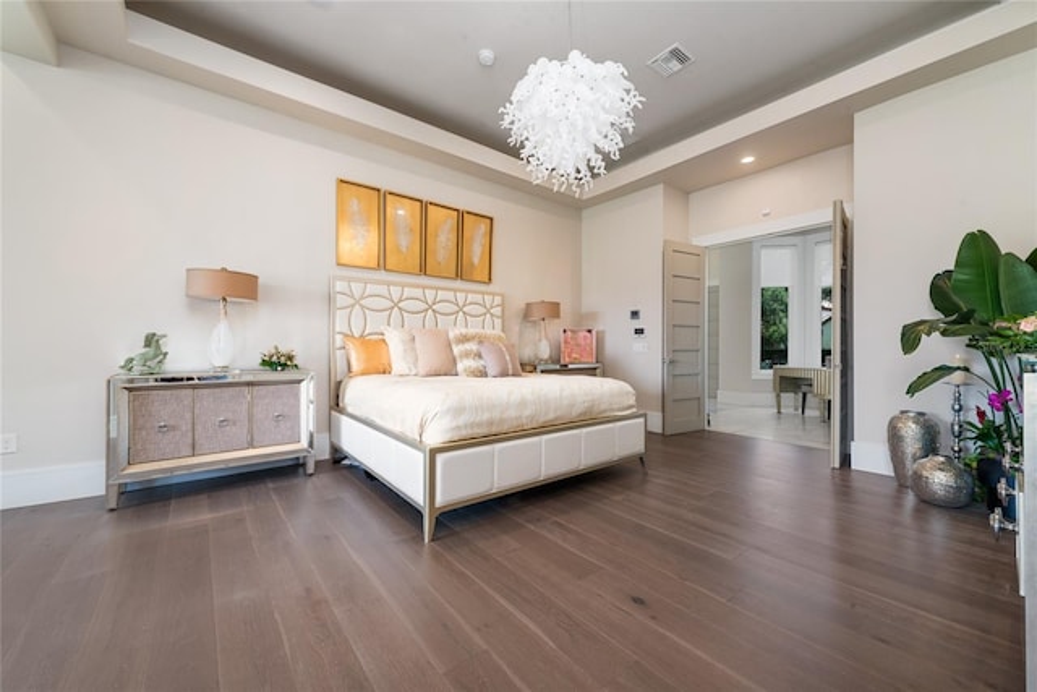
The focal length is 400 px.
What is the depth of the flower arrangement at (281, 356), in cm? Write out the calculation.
Opposite edges: (260, 355), (298, 366)
Physical size ~ 33.3 cm
Size in the image = sqrt((298 - 260)**2 + (366 - 355)**2) = 40 px
Distance = focal length * physical size / size in the image = 400 * 33.3 / 40 = 333.0 cm
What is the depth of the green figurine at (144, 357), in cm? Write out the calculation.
Opposite edges: (164, 333), (130, 374)
Physical size ~ 37.3 cm
Size in the image = sqrt((164 - 130)**2 + (374 - 333)**2) = 53 px
Distance = focal length * physical size / size in the image = 400 * 37.3 / 53 = 281.5 cm
